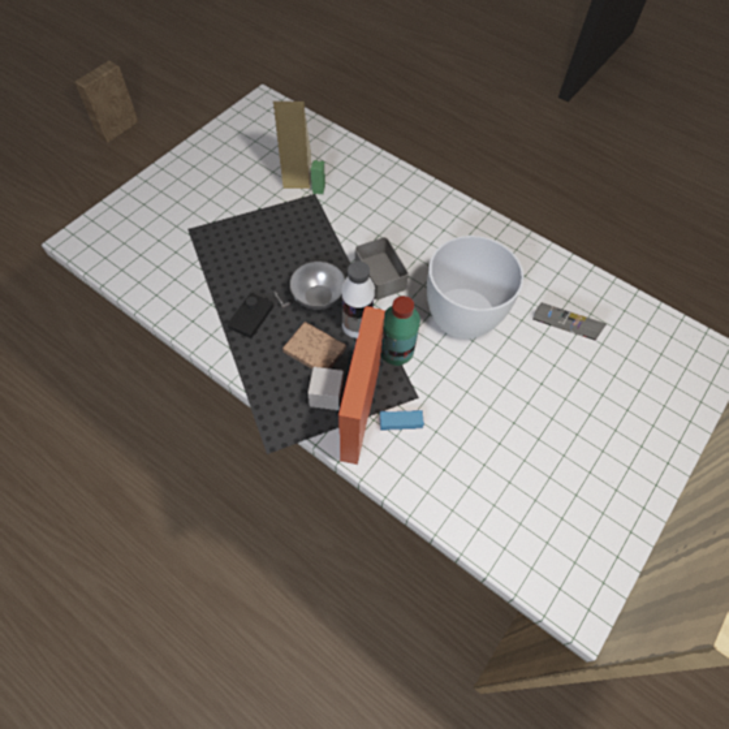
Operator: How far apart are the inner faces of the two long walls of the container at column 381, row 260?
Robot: About 5.6 cm
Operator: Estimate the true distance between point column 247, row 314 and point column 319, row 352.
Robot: About 13.1 cm
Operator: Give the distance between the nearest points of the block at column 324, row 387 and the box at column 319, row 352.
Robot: About 0.9 cm
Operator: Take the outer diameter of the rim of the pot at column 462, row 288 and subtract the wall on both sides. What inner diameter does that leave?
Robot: About 13.0 cm
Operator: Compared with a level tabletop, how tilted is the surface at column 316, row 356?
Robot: About 0 degrees
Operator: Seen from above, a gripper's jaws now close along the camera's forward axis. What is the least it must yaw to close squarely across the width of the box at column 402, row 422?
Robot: About 3 degrees
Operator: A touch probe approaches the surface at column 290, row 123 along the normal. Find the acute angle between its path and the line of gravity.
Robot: About 90 degrees
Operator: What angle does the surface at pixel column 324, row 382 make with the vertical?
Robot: About 90 degrees
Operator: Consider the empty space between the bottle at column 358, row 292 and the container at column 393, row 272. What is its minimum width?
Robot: About 3.4 cm
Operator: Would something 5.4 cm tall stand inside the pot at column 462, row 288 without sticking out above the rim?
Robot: Yes
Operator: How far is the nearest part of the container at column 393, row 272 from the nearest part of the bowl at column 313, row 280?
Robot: About 3.7 cm
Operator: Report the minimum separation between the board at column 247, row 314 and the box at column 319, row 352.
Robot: About 5.6 cm
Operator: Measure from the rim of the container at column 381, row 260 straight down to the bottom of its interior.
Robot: About 3.8 cm
